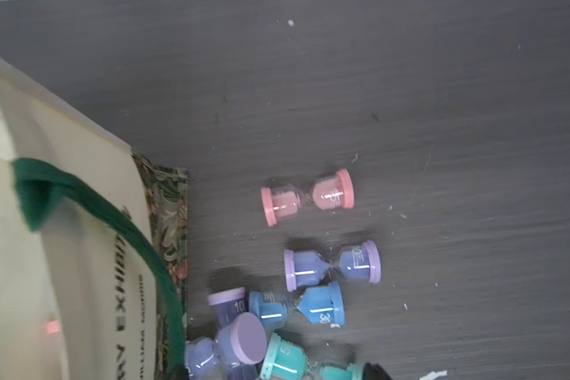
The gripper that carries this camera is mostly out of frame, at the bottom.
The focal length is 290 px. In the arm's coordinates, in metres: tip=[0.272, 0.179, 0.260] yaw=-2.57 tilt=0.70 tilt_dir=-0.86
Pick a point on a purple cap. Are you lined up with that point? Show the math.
Purple cap: pixel (230, 295)
Spot straight below the gripper: (312, 313)
Error right in the picture ≈ -0.088 m
Error up in the picture ≈ 0.017 m
Picture right, in the arm's axes = (cos(yaw), sin(yaw)) = (cos(-2.57), sin(-2.57)) = (-0.841, -0.541)
Picture up, in the arm's axes = (-sin(yaw), cos(yaw)) = (0.541, -0.841)
Move = error right × picture right + error up × picture up = -0.088 × (-0.841, -0.541) + 0.017 × (0.541, -0.841) = (0.083, 0.033) m
New position = tip + move = (0.272, 0.179) + (0.083, 0.033) = (0.355, 0.212) m
Distance to move = √(0.083² + 0.033²) = 0.089 m
Lined up (within 0.02 m)? 0.089 ≥ 0.02, so no
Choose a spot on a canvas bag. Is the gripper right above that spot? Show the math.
Canvas bag: pixel (20, 349)
Spot straight below the gripper: (312, 313)
Error right in the picture ≈ -0.250 m
Error up in the picture ≈ -0.025 m
Picture right, in the arm's axes = (cos(yaw), sin(yaw)) = (cos(-2.57), sin(-2.57)) = (-0.841, -0.541)
Picture up, in the arm's axes = (-sin(yaw), cos(yaw)) = (0.541, -0.841)
Move = error right × picture right + error up × picture up = -0.250 × (-0.841, -0.541) + (-0.025) × (0.541, -0.841) = (0.197, 0.156) m
New position = tip + move = (0.272, 0.179) + (0.197, 0.156) = (0.469, 0.335) m
Distance to move = √(0.197² + 0.156²) = 0.251 m
Lined up (within 0.02 m)? 0.251 ≥ 0.02, so no
